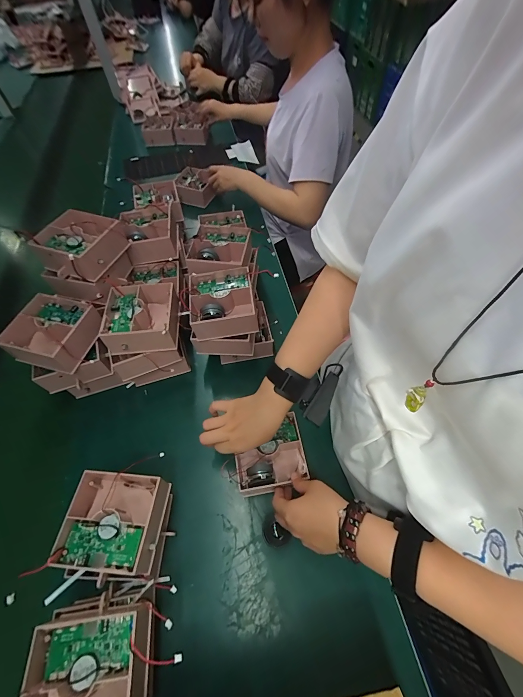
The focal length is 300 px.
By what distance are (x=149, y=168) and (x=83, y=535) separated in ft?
3.510

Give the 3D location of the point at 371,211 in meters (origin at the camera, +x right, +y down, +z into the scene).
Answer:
(0.104, -0.129, 0.281)

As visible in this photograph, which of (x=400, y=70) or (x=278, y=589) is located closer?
(x=278, y=589)

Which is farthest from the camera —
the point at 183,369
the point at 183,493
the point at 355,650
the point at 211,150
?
the point at 211,150

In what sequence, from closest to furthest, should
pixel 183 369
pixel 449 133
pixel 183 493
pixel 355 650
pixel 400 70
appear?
pixel 449 133
pixel 355 650
pixel 183 493
pixel 183 369
pixel 400 70

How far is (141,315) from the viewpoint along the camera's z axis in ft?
1.466

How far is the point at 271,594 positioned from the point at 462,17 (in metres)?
0.563

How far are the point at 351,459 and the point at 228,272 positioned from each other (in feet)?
1.116

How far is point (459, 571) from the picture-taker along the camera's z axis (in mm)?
252

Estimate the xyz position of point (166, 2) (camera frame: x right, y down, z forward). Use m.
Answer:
(-0.517, -1.879, 1.618)

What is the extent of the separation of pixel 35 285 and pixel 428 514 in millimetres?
1324

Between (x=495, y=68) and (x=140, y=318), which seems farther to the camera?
(x=140, y=318)

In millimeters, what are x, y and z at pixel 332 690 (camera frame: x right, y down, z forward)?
(77, 376, 327)

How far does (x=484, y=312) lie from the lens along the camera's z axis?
17.9cm

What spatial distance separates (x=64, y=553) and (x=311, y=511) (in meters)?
0.288

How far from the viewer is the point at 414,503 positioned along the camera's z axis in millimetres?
264

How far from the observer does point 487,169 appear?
0.165 meters

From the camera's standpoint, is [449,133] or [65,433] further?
[65,433]

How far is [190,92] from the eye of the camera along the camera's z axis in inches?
44.68

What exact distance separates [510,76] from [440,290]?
111 millimetres

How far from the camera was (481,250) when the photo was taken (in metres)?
0.173

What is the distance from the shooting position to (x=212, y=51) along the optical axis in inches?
45.35

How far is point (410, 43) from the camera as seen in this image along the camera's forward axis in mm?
1798
